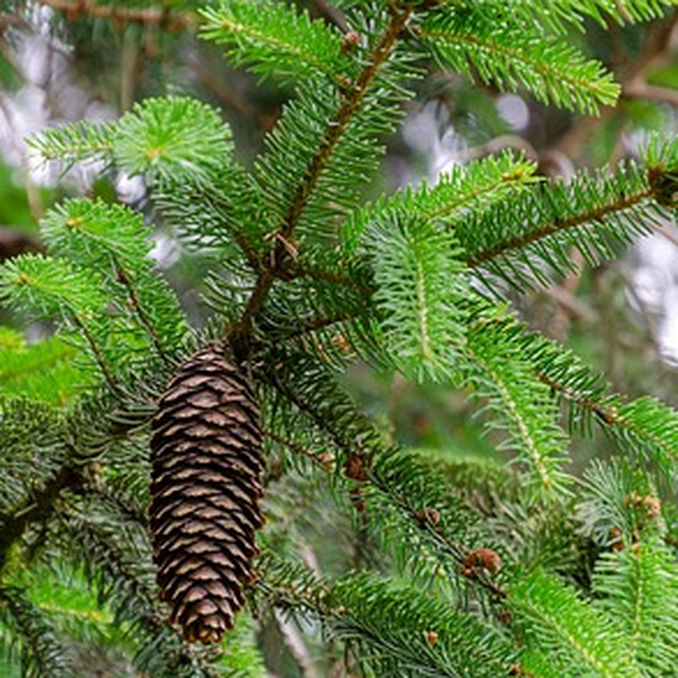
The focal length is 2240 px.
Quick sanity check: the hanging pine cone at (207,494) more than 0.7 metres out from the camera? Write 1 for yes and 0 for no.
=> 1
